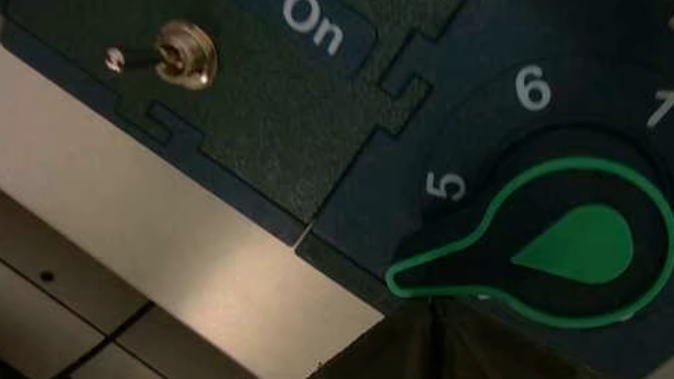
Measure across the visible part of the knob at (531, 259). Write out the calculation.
Real span ~ 3.9 cm
Endpoints: (530, 320), (535, 148)
Span in pixels = sqrt((535 - 530)**2 + (320 - 148)**2) = 172 px
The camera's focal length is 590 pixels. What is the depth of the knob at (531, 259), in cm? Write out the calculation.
Distance = focal length * real span / span in pixels = 590 * 3.9 / 172 = 13.4 cm
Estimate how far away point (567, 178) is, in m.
0.122
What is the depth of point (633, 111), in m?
0.132
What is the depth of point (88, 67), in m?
0.159
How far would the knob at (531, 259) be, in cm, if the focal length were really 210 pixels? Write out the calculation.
Distance = focal length * real span / span in pixels = 210 * 3.9 / 172 = 4.8 cm
